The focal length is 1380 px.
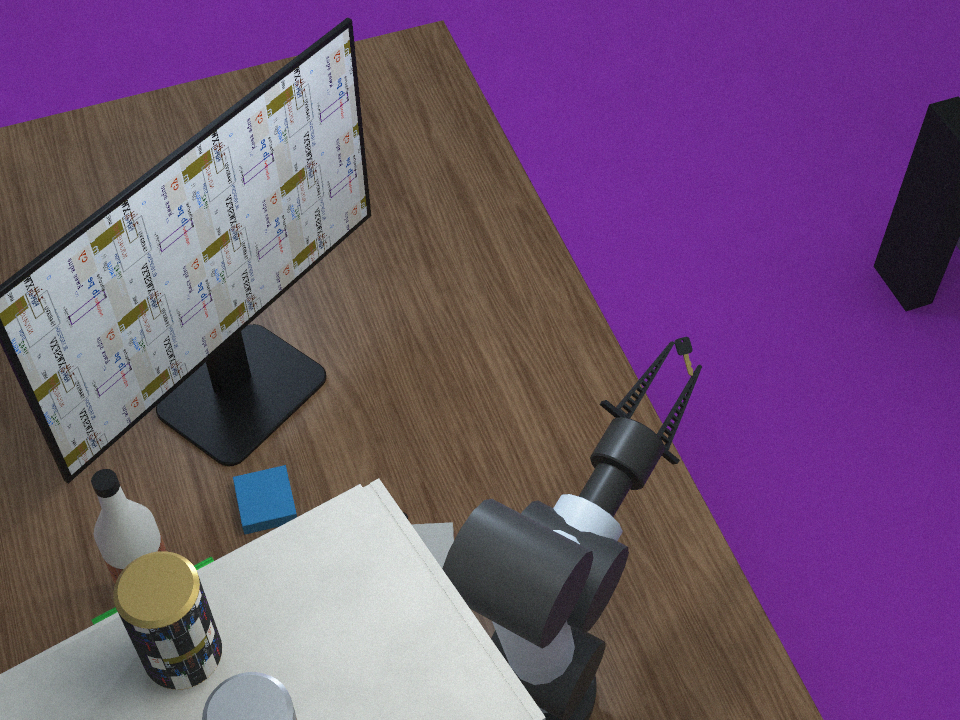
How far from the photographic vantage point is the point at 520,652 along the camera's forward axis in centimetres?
151.1

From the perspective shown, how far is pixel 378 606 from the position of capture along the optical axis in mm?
1182

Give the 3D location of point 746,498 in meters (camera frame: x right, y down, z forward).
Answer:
(0.578, 0.300, 2.984)

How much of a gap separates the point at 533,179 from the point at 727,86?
644 mm

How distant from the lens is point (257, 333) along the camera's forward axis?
6.973 feet

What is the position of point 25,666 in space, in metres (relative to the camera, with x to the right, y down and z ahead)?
(-0.380, 0.256, 1.151)

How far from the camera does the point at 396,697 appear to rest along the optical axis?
1.133m

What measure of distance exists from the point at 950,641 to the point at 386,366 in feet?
4.607

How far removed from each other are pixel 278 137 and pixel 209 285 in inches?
8.65

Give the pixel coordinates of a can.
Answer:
[168,619]

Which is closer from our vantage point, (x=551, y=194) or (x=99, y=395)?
(x=99, y=395)

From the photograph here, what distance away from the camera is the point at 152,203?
1659mm

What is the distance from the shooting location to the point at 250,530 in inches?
75.53

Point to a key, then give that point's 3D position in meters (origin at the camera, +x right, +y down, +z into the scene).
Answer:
(685, 350), at (0.249, -0.011, 1.667)

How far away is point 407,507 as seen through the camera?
194.9cm

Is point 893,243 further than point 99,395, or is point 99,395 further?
point 893,243

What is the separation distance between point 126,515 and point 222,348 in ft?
1.198

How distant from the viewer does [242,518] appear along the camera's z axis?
6.272 ft

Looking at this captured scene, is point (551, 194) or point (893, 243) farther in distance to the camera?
point (551, 194)
